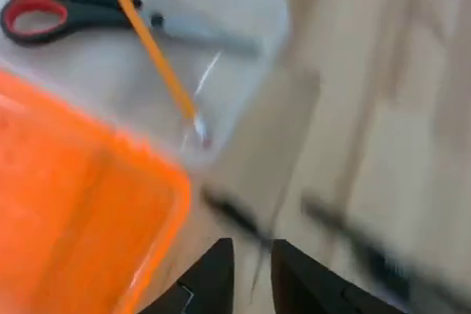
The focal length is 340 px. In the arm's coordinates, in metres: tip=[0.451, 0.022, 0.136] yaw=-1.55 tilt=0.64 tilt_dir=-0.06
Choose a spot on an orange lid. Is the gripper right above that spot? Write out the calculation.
Orange lid: at (7, 201)
Spot straight below the gripper: (225, 274)
Error right in the image ≈ -0.158 m
Error up in the image ≈ 0.050 m
Image right, in the arm's axes = (cos(yaw), sin(yaw)) = (cos(-1.55), sin(-1.55)) = (0.021, -1.000)
Image up, in the arm's axes = (-sin(yaw), cos(yaw)) = (1.000, 0.021)
Move = error right × image right + error up × image up = -0.158 × (0.021, -1.000) + 0.050 × (1.000, 0.021) = (0.047, 0.159) m
Target = tip + move = (0.451, 0.022) + (0.047, 0.159) = (0.498, 0.181) m
Distance to move = √(0.047² + 0.159²) = 0.166 m
Lined up (within 0.02 m)? 0.166 ≥ 0.02, so no
